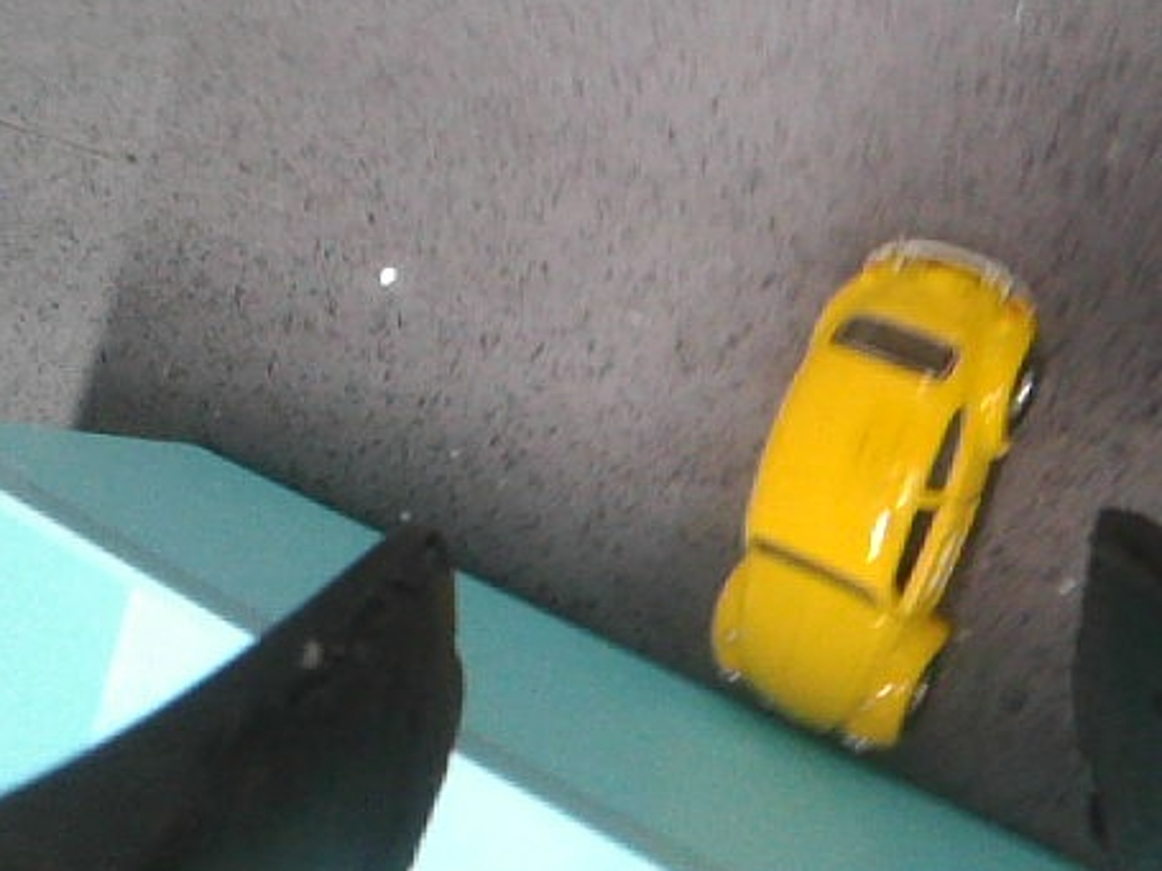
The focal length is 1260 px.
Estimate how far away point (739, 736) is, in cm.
25.9
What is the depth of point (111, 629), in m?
0.372
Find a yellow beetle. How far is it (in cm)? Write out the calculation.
Position in the image: (910, 394)
Endpoints: (767, 449), (972, 521)
Size in the image = sqrt((972 - 767)^2 + (521 - 449)^2) = 217 px
Real size ≈ 4.5 cm
Distance = focal length * real size / size in the image = 1260 * 4.5 / 217 = 26.1 cm
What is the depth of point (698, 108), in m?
0.314
